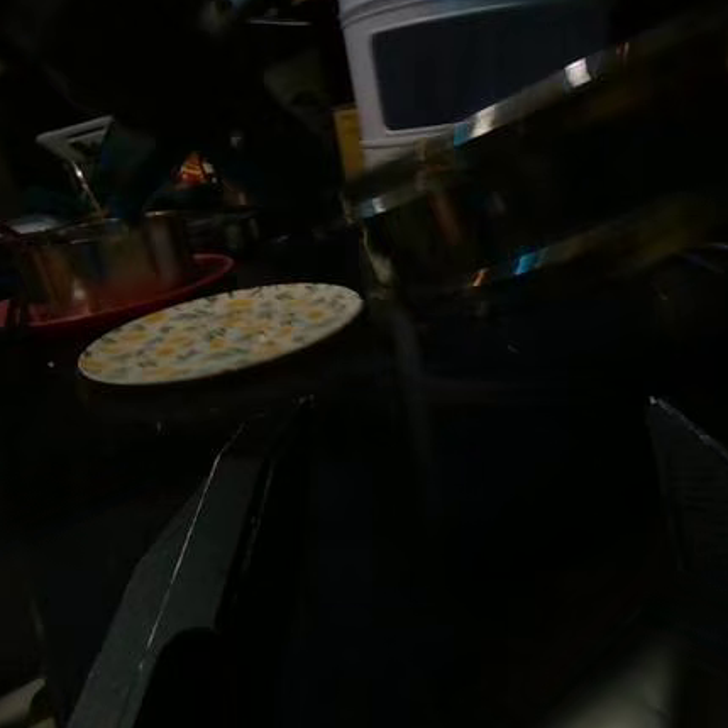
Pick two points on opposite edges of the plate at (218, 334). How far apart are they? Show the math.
Physical span ≈ 17.2 cm
Opposite edges: (78, 366), (361, 303)
Span in pixels = √((361 − 78)² + (366 − 303)²) = 290 px
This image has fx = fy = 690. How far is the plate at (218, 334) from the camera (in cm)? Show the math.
Depth = focal length × physical span / span in pixels = 690 × 17.2 / 290 = 40.9 cm
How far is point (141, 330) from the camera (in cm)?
45.5
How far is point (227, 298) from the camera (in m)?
0.503
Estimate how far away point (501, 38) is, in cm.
48.0
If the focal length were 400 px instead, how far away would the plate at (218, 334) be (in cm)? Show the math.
Depth = focal length × physical span / span in pixels = 400 × 17.2 / 290 = 23.7 cm
